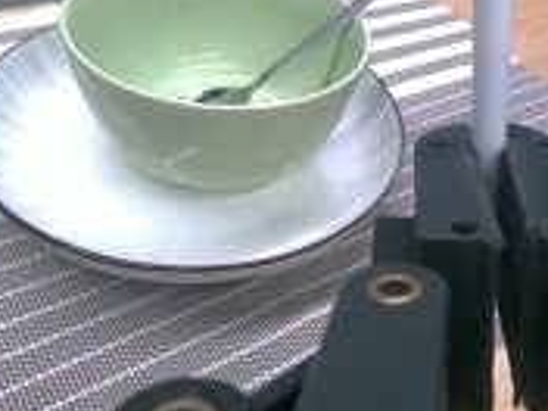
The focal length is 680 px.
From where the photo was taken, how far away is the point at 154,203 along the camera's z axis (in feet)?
0.966

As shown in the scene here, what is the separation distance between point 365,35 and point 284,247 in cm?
9.4

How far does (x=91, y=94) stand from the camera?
0.847 feet

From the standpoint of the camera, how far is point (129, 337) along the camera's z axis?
0.849 feet

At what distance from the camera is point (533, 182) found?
85mm

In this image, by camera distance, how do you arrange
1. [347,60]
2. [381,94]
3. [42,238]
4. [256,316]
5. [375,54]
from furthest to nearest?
[375,54]
[381,94]
[347,60]
[256,316]
[42,238]

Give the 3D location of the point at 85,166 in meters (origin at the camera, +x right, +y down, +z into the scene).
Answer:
(-0.078, -0.017, 0.308)

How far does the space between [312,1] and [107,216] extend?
13.1cm

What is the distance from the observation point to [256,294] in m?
0.274

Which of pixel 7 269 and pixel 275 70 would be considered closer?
pixel 7 269

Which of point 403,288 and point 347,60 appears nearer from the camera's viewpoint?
point 403,288

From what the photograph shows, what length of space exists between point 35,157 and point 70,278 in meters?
0.060

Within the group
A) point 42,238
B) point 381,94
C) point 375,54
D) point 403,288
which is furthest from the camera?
point 375,54

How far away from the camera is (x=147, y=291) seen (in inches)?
10.74

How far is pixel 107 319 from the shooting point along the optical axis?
26.3 cm

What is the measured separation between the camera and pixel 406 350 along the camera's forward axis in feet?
0.205

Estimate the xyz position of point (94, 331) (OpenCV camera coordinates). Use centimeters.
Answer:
(-6.1, 4.4, 25.9)

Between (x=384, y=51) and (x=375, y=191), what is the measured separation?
0.510ft

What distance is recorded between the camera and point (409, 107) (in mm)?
370

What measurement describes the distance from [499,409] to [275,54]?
19.1 cm

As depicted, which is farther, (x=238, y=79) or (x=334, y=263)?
(x=238, y=79)

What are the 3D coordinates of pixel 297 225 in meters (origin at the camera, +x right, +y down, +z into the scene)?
(0.011, 0.008, 0.289)

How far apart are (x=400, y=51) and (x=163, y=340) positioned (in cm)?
23.9
